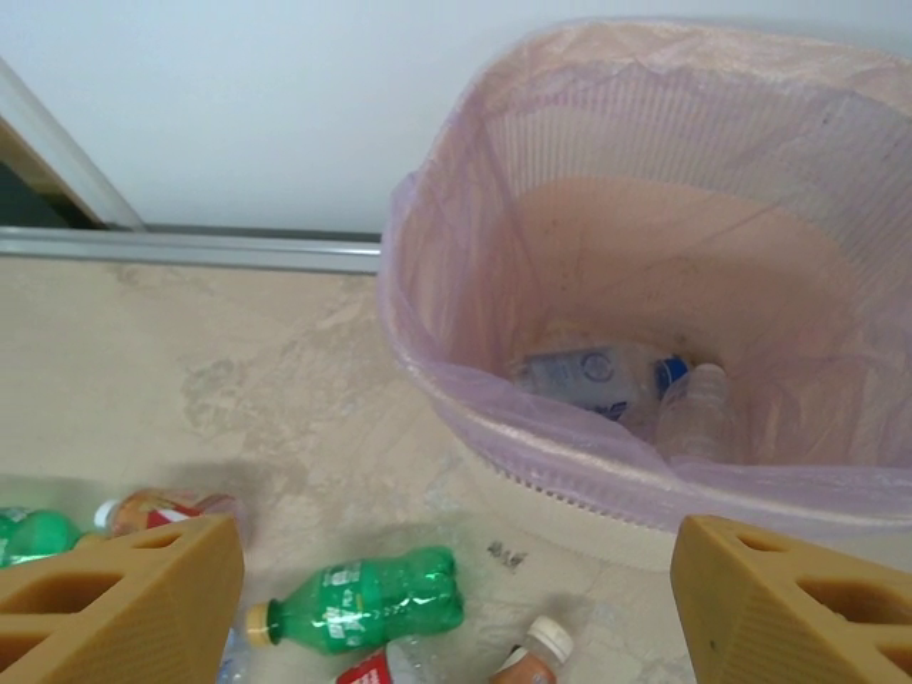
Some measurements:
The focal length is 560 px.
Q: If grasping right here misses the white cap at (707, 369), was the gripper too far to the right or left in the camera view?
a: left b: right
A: a
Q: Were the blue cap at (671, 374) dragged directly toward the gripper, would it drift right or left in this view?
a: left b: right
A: a
